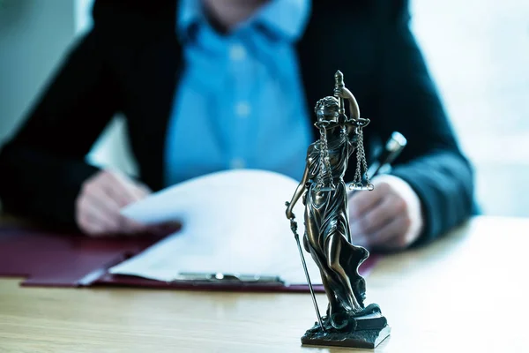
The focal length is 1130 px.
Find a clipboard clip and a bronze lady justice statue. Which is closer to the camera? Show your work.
Clipboard clip: pixel (227, 278), depth: about 109.2 cm
Bronze lady justice statue: pixel (337, 225), depth: about 86.1 cm
Compare the depths: 86.1 < 109.2
Closer to the camera: bronze lady justice statue
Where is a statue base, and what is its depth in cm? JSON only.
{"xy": [352, 332], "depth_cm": 87.3}
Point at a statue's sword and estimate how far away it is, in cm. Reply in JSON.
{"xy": [305, 267], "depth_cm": 89.8}
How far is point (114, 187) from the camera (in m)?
1.506
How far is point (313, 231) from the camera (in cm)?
86.8
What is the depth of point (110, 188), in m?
1.511
